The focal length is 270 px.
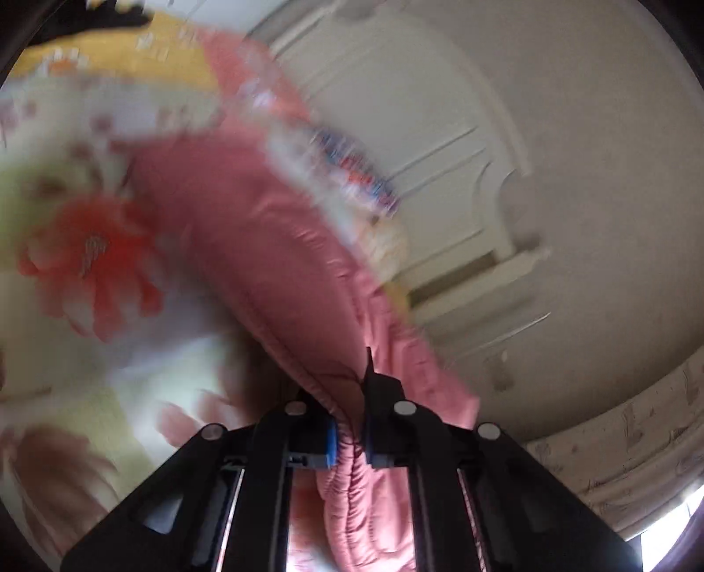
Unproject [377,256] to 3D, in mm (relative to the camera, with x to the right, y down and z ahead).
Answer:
(73, -90, 730)

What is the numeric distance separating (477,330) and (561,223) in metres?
0.510

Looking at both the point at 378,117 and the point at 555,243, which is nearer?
the point at 555,243

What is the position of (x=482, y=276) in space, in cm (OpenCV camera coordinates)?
(44.4, -4.5, 83.8)

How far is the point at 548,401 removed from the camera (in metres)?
0.835

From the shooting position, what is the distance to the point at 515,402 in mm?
902

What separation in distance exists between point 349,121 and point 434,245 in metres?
0.585

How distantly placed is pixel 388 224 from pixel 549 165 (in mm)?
642

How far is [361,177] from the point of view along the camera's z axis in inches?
25.48

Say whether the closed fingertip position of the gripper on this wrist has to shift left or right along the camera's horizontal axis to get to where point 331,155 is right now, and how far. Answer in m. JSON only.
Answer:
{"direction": "left", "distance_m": 0.046}

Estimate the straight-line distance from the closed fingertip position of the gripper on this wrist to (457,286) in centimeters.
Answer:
84.9

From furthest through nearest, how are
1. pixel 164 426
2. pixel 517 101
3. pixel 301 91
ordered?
pixel 301 91
pixel 517 101
pixel 164 426

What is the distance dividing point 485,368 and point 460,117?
0.939m

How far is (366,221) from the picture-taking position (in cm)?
70.4

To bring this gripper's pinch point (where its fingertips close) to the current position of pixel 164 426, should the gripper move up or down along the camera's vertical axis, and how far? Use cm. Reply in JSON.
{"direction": "down", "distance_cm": 4.3}

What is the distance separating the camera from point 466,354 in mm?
924

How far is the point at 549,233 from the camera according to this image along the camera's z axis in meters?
0.747

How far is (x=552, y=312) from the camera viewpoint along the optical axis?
2.593 feet

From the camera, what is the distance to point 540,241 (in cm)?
76.7

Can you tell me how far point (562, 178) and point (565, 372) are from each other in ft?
2.420

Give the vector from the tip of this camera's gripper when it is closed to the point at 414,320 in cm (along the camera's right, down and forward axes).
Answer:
(23.4, 7.8, 84.0)

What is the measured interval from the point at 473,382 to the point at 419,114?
1.043 metres

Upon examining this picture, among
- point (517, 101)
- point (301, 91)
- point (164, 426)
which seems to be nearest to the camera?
point (164, 426)

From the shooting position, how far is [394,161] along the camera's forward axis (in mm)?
892

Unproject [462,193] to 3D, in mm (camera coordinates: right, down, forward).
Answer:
(378, -324, 824)

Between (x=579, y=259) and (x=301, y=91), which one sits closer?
(x=579, y=259)
